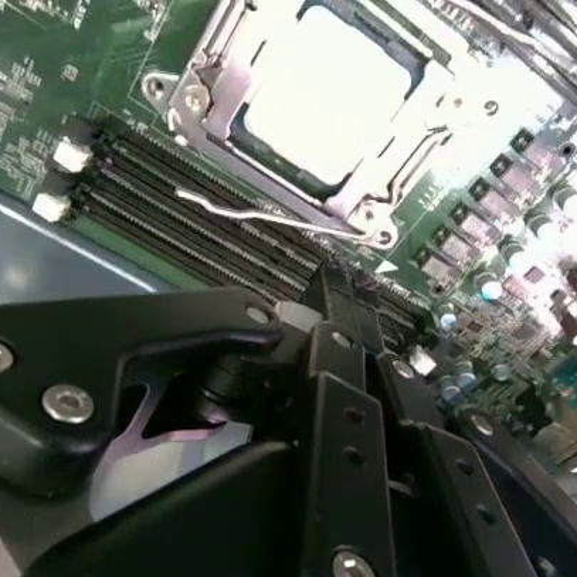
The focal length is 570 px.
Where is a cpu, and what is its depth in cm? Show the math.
Location: (319, 85)
Opposite edges: (288, 161), (369, 39)
Size in the image = sqrt((369 - 288)^2 + (161 - 39)^2) = 146 px
Real size ≈ 4.3 cm
Distance = focal length * real size / size in the image = 570 * 4.3 / 146 = 16.8 cm
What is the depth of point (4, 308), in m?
0.081
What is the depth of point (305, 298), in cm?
15.8
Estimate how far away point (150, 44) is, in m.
0.174
